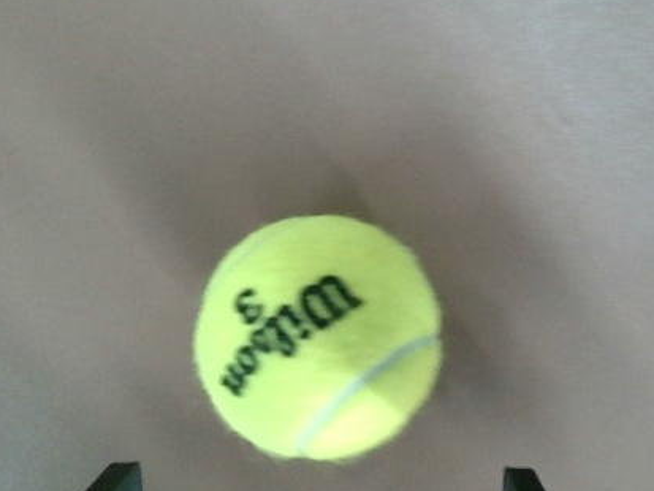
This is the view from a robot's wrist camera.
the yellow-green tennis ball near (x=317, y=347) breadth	6.2cm
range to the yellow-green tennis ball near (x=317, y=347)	14.2cm
